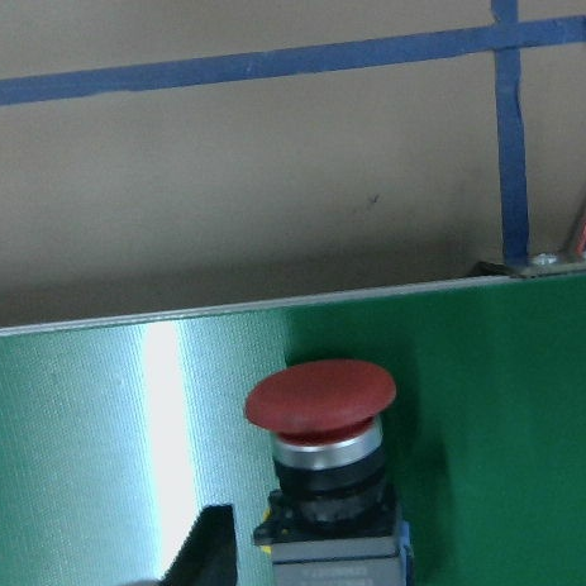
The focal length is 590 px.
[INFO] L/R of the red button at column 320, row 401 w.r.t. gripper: Left
